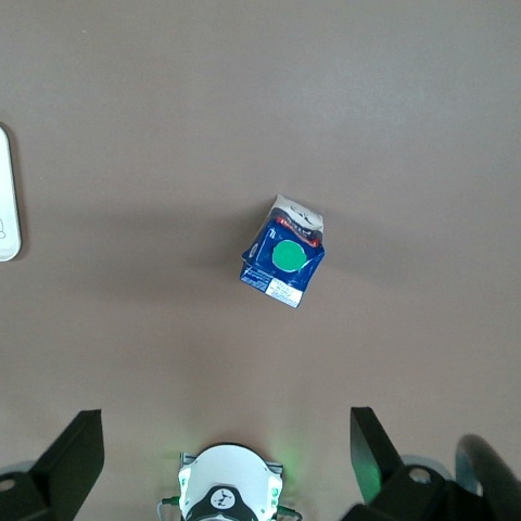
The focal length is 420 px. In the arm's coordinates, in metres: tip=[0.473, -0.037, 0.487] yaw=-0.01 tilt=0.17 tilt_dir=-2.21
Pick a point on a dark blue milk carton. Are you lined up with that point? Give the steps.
Dark blue milk carton: at (284, 255)
Spot straight below the gripper: (268, 248)
Offset right in the picture ≈ 0.017 m
Offset up in the picture ≈ -0.006 m
Picture right, in the arm's axes = (cos(yaw), sin(yaw)) = (cos(-0.01), sin(-0.01)) = (1.000, -0.010)
Picture up, in the arm's axes = (-sin(yaw), cos(yaw)) = (0.010, 1.000)
Move = offset right × picture right + offset up × picture up = 0.017 × (1.000, -0.010) + (-0.006) × (0.010, 1.000) = (0.017, -0.006) m
New position = tip + move = (0.473, -0.037) + (0.017, -0.006) = (0.490, -0.043) m
Length of the move = √(0.017² + (-0.006)²) = 0.018 m
Lined up (within 0.02 m)? 0.018 < 0.02, so yes
